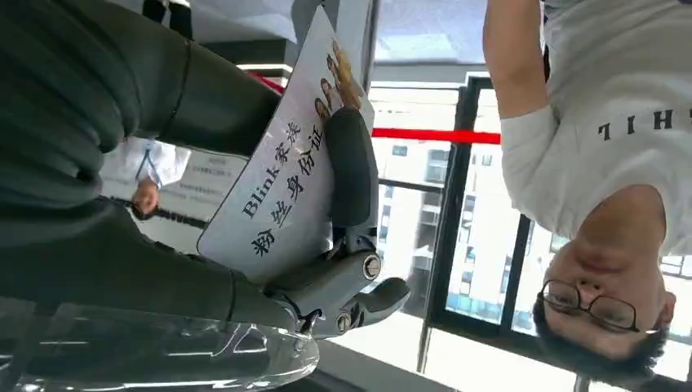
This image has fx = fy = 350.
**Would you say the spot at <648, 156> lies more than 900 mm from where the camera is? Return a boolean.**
False

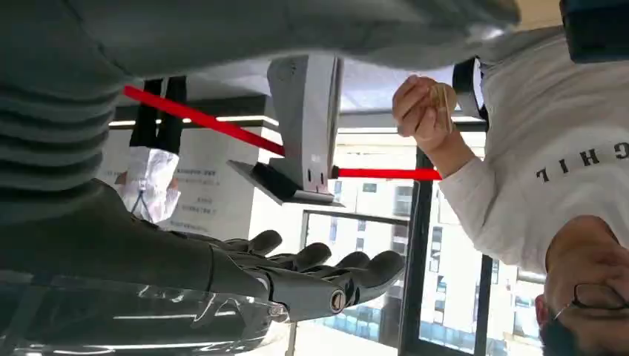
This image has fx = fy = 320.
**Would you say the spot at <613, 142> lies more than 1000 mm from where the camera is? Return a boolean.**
False

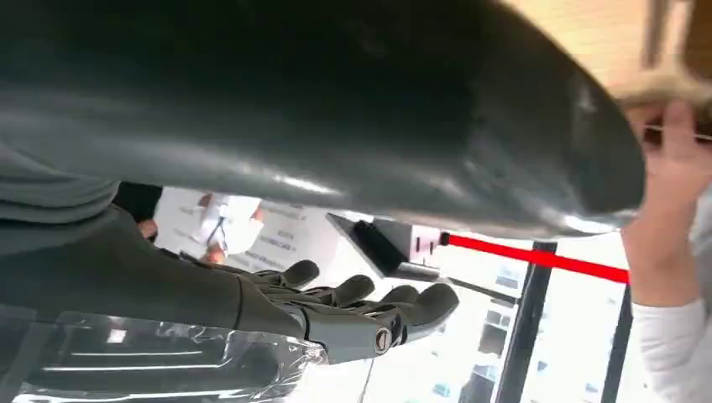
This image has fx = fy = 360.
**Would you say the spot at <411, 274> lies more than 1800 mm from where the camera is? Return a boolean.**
False

